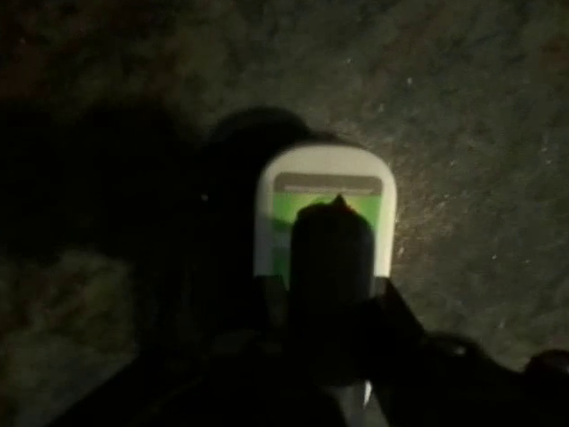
Estimate the camera's range to the brush at (325, 161). Answer in meters. Number only.
0.192
Estimate the camera's range to the spot at (357, 111). Answer in meters. Number only.
0.214
Estimate the camera's range to the spot at (495, 310). Answer in meters. Number only.
0.252
Estimate the camera's range to the spot at (279, 102). Answer in meters. Number only.
0.204
Estimate the camera's range to the spot at (147, 272). Answer in meters. Number only.
0.203
Estimate the camera's range to the spot at (377, 55). Answer in meters. Number only.
0.211
